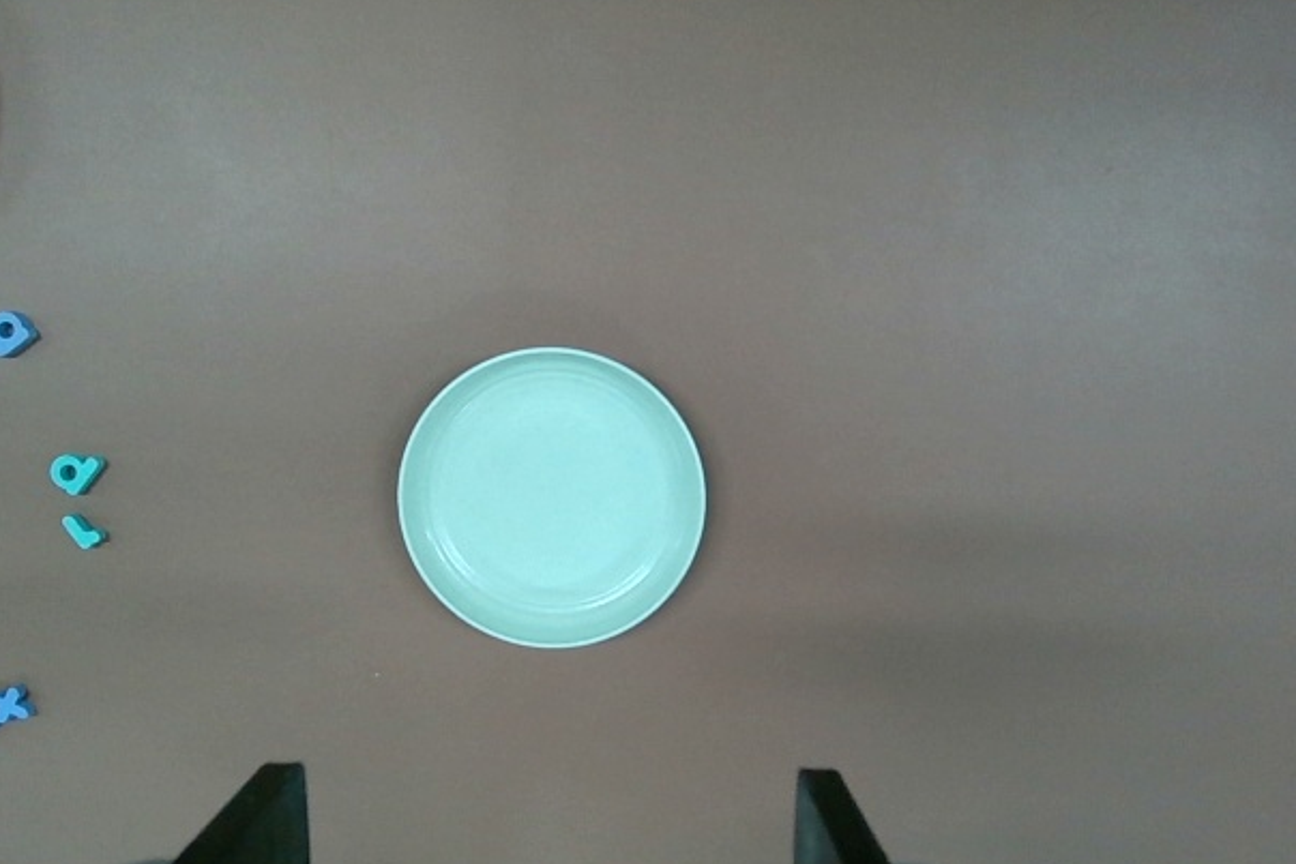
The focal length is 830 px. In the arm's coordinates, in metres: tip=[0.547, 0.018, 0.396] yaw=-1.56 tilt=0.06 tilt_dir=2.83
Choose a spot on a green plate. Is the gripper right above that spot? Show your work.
Green plate: at (550, 470)
Where the gripper would land: (603, 474)
Error right in the picture ≈ -0.036 m
Error up in the picture ≈ 0.002 m
Picture right, in the arm's axes = (cos(yaw), sin(yaw)) = (cos(-1.56), sin(-1.56)) = (0.011, -1.000)
Picture up, in the arm's axes = (-sin(yaw), cos(yaw)) = (1.000, 0.011)
Move = error right * picture right + error up * picture up = -0.036 * (0.011, -1.000) + 0.002 * (1.000, 0.011) = (0.002, 0.036) m
Target = tip + move = (0.547, 0.018) + (0.002, 0.036) = (0.549, 0.054) m
Length of the move = sqrt(0.002^2 + 0.036^2) = 0.036 m
Lined up (within 0.02 m)? 0.036 >= 0.02, so no
